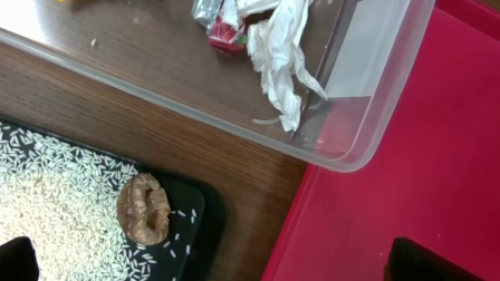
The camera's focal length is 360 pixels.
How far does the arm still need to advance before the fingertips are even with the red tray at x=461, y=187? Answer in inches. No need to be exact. 8 in
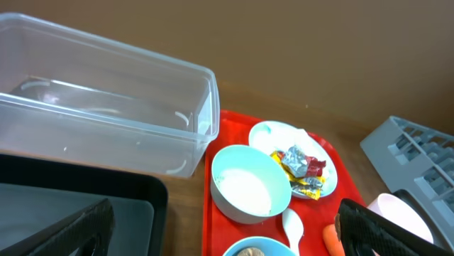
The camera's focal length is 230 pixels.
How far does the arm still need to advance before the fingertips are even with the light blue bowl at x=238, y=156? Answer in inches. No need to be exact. 9 in
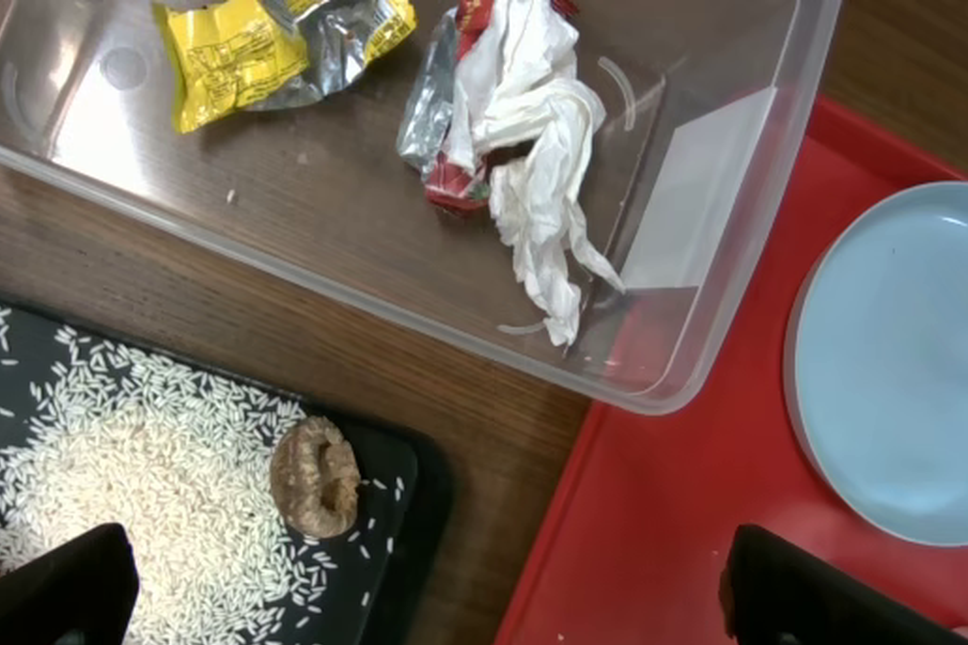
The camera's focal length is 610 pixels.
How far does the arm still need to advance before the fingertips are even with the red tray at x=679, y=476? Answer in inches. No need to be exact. 7 in
